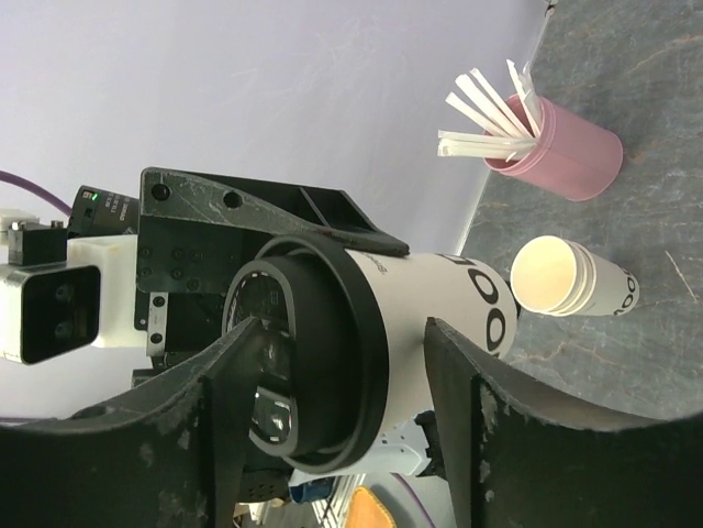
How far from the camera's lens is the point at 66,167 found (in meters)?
0.620

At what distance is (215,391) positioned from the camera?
0.090 meters

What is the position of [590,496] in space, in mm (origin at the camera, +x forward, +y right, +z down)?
(53, 30, 29)

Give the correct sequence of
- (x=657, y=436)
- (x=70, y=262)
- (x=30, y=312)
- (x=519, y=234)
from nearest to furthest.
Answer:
(x=657, y=436) < (x=30, y=312) < (x=70, y=262) < (x=519, y=234)

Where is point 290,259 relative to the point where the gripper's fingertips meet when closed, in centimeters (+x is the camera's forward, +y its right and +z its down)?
(0.2, -1.9, -2.3)

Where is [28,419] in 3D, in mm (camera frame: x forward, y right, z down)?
(735, -556, 267)

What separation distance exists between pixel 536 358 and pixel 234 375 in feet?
2.061

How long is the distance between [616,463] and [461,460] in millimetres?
55

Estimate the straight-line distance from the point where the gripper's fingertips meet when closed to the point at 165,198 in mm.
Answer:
108

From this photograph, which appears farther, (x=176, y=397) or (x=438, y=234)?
(x=438, y=234)

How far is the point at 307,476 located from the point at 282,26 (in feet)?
2.127

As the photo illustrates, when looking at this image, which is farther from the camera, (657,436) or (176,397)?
(176,397)

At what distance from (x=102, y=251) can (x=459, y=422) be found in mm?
193

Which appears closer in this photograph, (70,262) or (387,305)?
(387,305)

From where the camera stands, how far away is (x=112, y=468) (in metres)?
0.052

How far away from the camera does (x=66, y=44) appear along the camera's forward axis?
0.574m

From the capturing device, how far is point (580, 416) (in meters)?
0.065

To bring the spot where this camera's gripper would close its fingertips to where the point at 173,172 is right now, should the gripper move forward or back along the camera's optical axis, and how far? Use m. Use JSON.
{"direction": "forward", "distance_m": 0.045}

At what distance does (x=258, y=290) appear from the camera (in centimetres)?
16.0

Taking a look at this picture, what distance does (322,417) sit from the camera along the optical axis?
133 millimetres

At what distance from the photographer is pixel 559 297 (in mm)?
465

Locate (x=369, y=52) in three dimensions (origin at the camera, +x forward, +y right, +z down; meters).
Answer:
(0.718, 0.034, -0.357)

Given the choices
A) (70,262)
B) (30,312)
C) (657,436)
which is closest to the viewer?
(657,436)

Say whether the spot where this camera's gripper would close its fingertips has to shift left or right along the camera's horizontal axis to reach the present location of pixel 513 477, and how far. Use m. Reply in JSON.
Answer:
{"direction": "right", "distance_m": 0.028}

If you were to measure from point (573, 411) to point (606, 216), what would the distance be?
2.005ft

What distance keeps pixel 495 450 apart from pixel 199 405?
0.055 meters

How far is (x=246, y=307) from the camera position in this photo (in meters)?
0.167
